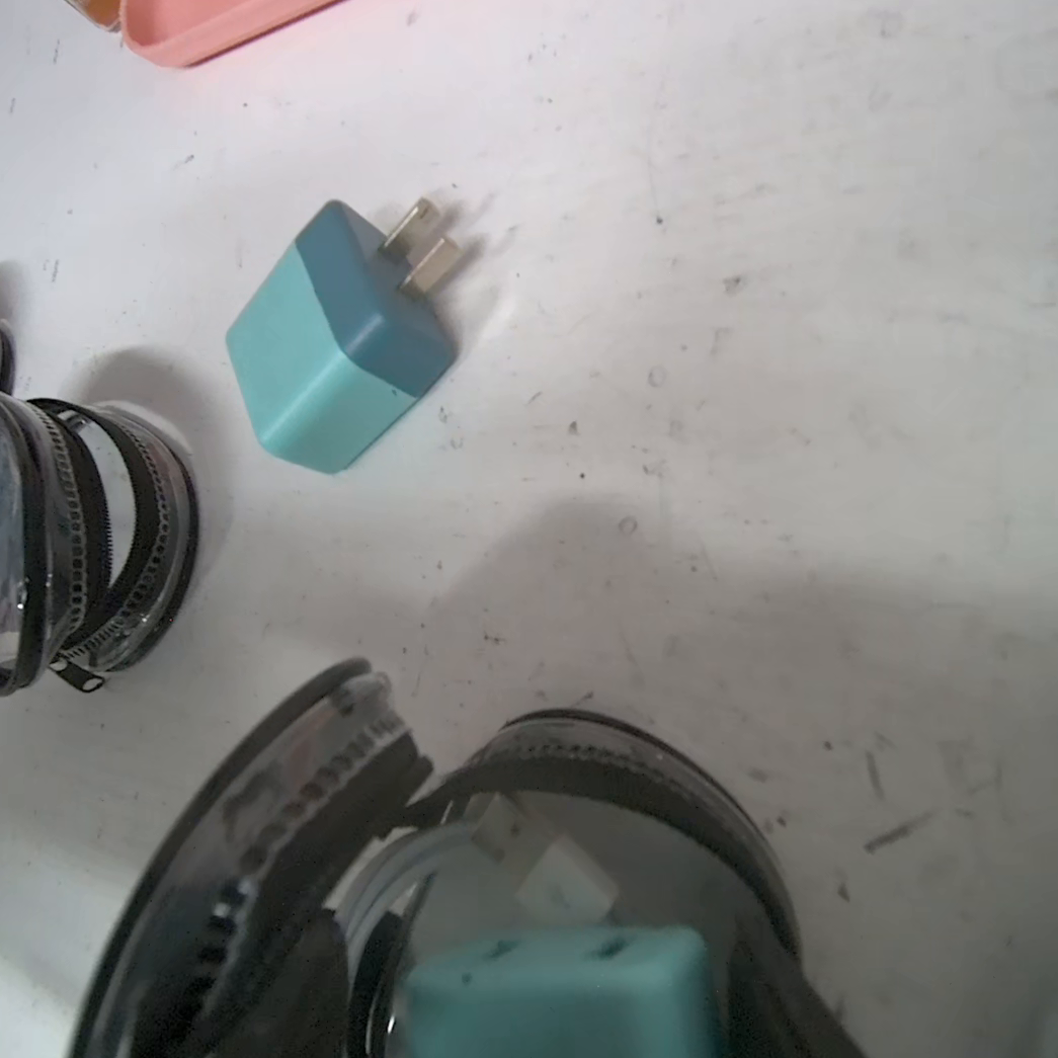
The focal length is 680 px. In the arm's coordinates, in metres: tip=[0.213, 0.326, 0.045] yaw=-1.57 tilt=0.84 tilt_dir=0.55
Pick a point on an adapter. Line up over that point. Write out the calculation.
Adapter: at (561, 1050)
Going straight down, the gripper lands at: (540, 956)
Error right in the picture ≈ 0.008 m
Error up in the picture ≈ -0.006 m
Picture right, in the arm's axes = (cos(yaw), sin(yaw)) = (cos(-1.57), sin(-1.57)) = (0.001, -1.000)
Picture up, in the arm's axes = (-sin(yaw), cos(yaw)) = (1.000, 0.001)
Move = error right * picture right + error up * picture up = 0.008 * (0.001, -1.000) + (-0.006) * (1.000, 0.001) = (-0.006, -0.008) m
New position = tip + move = (0.213, 0.326) + (-0.006, -0.008) = (0.207, 0.318) m
Length of the move = sqrt((-0.006)^2 + (-0.008)^2) = 0.010 m
Lined up already (within 0.02 m)? 0.010 < 0.02, so yes
